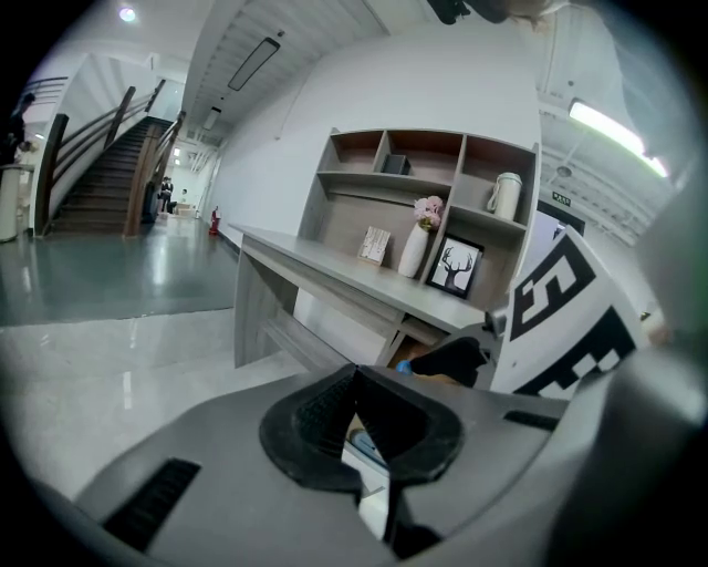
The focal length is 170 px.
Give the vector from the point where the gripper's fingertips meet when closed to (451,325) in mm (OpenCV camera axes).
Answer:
(122, 0, 85)

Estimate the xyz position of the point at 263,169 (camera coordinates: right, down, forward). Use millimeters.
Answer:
(-892, -1153, 1386)

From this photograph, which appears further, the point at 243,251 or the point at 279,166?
the point at 279,166

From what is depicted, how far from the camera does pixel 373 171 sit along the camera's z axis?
1.876 feet

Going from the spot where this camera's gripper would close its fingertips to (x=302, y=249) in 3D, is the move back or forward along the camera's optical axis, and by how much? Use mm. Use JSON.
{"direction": "forward", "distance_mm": 309}

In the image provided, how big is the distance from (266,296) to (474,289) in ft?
2.894

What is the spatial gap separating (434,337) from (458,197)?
1.870ft

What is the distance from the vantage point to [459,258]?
0.535 metres

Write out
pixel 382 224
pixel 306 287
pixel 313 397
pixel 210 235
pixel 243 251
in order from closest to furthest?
pixel 313 397 → pixel 306 287 → pixel 243 251 → pixel 382 224 → pixel 210 235

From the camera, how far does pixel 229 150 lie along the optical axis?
2201mm

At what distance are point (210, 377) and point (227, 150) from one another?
397.7 cm

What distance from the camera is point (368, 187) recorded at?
27.82 inches

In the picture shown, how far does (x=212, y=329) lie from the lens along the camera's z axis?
2.306 ft

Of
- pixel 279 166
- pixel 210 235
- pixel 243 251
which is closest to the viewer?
pixel 243 251

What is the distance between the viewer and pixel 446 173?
546mm

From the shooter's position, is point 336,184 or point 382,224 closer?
point 382,224

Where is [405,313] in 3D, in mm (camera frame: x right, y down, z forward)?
(90, 51, 270)

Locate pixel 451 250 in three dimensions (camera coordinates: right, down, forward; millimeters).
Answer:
(361, -119, 546)

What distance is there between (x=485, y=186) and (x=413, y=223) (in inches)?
12.53

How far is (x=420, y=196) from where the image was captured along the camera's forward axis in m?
0.593

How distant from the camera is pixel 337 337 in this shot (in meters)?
0.860

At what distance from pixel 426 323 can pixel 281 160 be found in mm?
1674

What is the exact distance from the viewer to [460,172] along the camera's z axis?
474mm

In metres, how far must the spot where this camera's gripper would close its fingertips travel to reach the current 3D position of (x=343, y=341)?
0.775

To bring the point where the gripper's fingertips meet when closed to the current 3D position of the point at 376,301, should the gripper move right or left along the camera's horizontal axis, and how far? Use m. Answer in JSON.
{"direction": "right", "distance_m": 0.036}

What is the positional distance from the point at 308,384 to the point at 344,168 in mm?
964

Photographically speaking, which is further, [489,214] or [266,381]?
[266,381]
